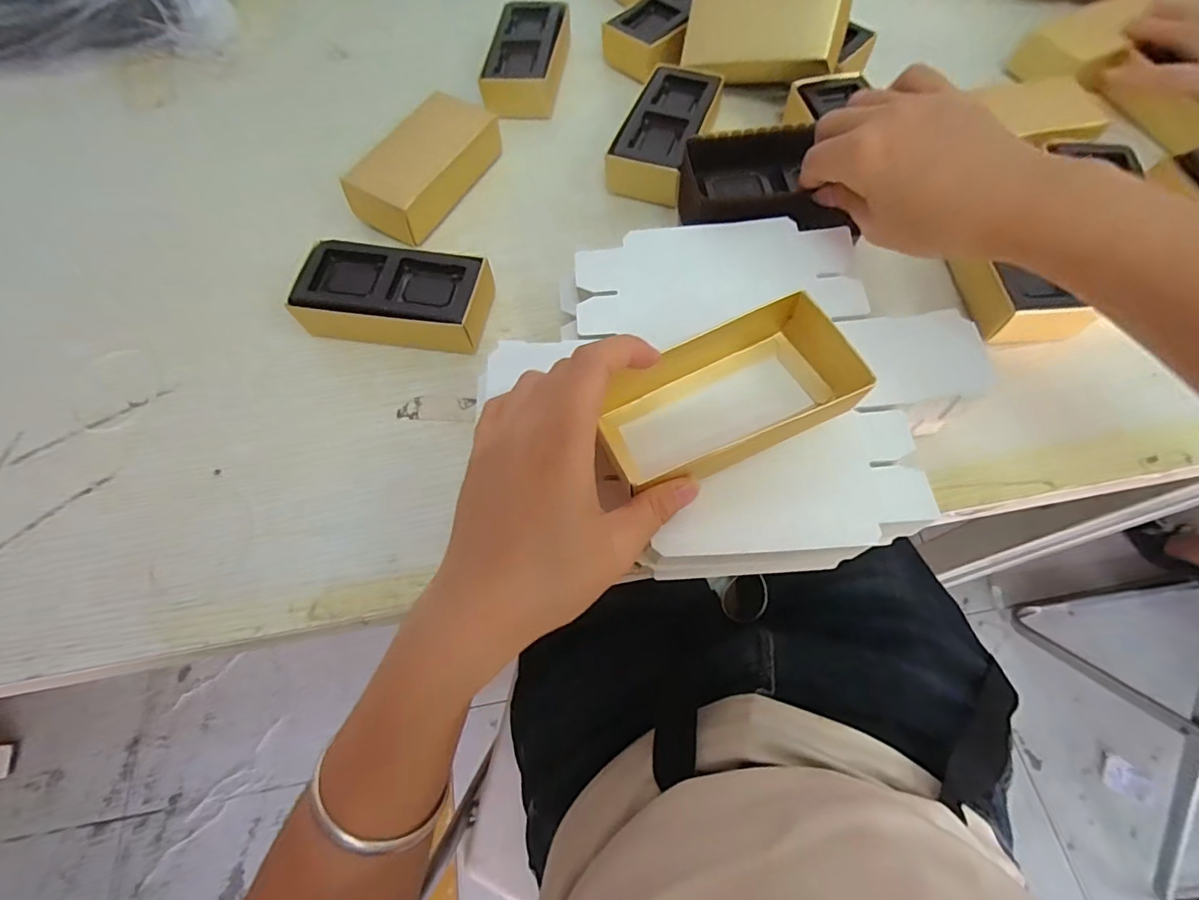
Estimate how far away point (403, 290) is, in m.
0.321
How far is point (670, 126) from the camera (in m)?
0.384
